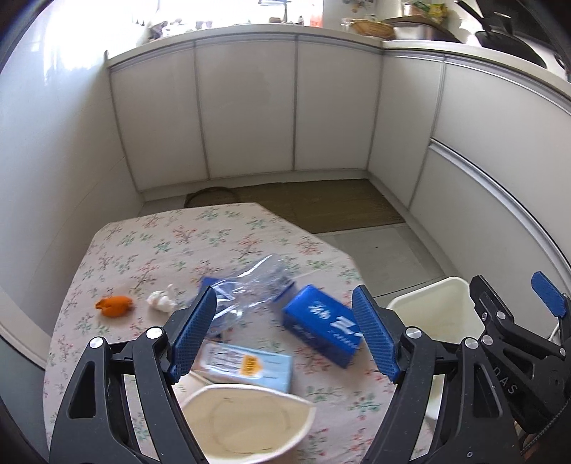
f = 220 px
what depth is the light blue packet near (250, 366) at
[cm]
21.5 cm
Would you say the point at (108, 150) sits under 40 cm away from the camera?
no
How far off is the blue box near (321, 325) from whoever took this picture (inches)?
9.7 in
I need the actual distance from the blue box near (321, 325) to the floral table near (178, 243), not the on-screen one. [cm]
30.2 cm
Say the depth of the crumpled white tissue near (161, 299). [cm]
28.2 cm
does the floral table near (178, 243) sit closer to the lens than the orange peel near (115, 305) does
no
